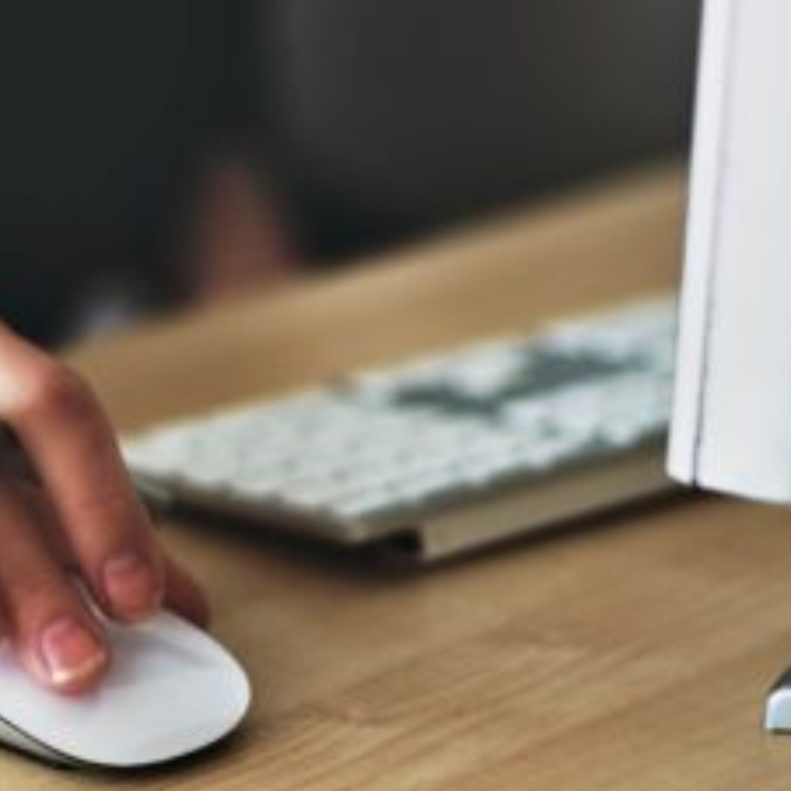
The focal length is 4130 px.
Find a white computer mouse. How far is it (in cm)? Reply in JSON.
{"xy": [43, 722], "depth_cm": 102.6}
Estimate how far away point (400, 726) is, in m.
1.064
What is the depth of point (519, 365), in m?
1.323
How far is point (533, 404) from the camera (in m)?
1.274
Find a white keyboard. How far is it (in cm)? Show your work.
Pixel: (442, 439)
Opposite edges: (134, 474), (666, 404)
Size in the image = √((666 − 134)² + (474 − 404)²) = 537 px
Physical size ≈ 16.1 cm
Distance from the camera = focal length × physical size ÷ size in the image = 4130 × 16.1 ÷ 537 = 123.8 cm
